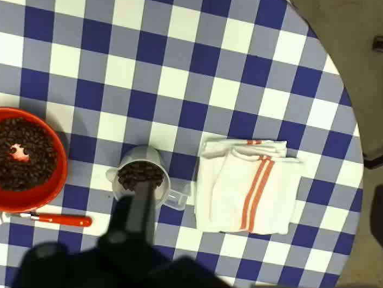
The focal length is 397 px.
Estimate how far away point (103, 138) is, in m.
0.62
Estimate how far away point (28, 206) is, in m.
0.60
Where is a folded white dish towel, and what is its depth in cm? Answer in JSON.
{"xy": [249, 190], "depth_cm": 65.3}
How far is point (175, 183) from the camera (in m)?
0.66
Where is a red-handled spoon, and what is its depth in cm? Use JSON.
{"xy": [56, 219], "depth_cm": 65.9}
